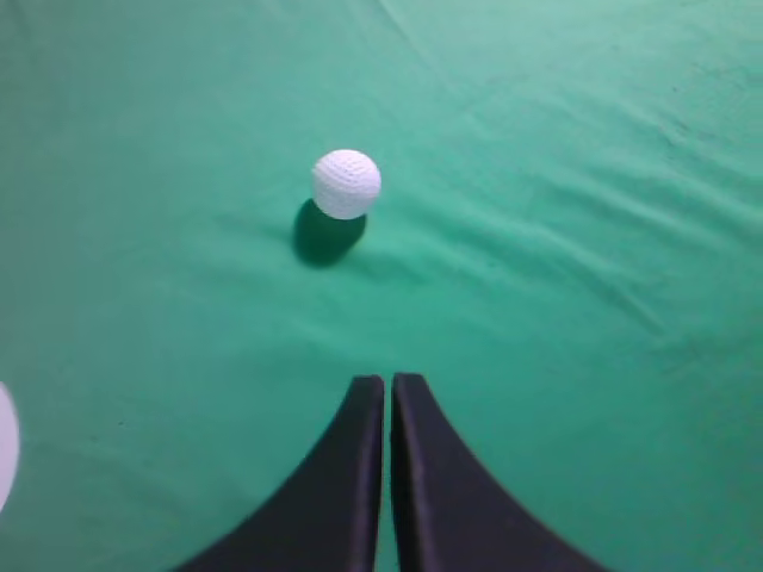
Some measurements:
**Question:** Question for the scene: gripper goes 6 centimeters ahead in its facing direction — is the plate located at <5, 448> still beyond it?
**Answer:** yes

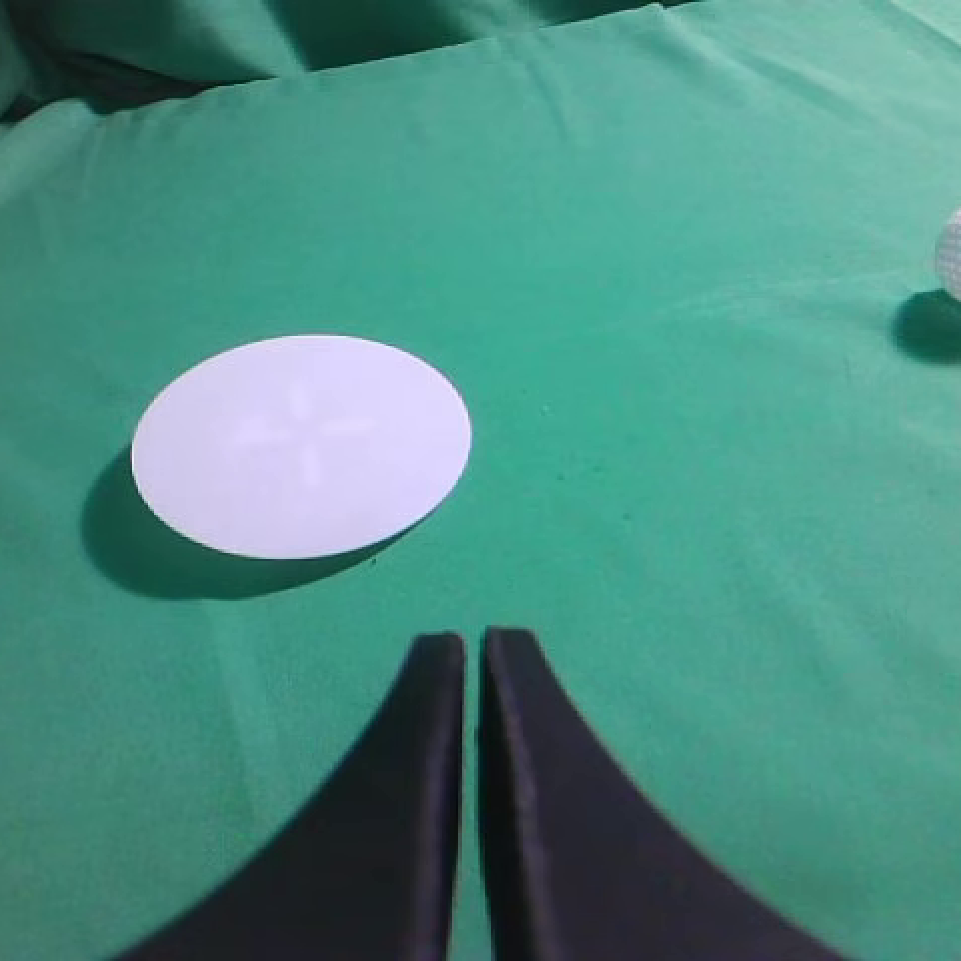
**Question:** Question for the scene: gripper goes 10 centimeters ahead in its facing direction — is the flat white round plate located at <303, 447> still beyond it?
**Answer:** yes

